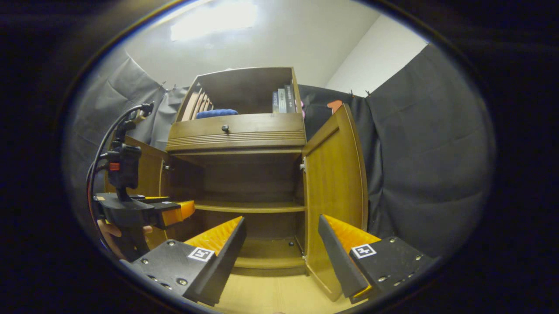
**Question:** Depth check: is the surface at column 206, row 134 in front of the surface at column 348, row 117 from the camera's point of view?
**Answer:** no

**Question:** I want to know how far the surface at column 364, row 97 is from the camera.
**Answer:** Maybe 1202 millimeters.

**Question:** Which is farther out, the surface at column 311, row 92 or the surface at column 267, row 191?
**Answer:** I'd go with the surface at column 311, row 92.

